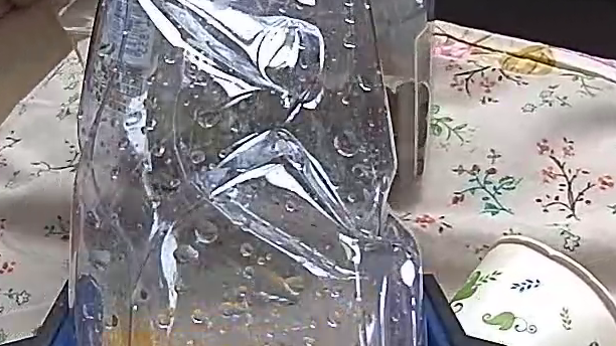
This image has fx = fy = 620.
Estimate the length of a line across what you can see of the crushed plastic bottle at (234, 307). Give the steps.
Physical span ≈ 5.7 cm
Edges: (76, 314), (419, 299)
Apparent span = sqrt((419 - 76)^2 + (314 - 299)^2) = 343 px
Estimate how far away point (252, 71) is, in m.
0.11
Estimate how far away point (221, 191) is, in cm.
10.1
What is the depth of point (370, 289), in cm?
9.5
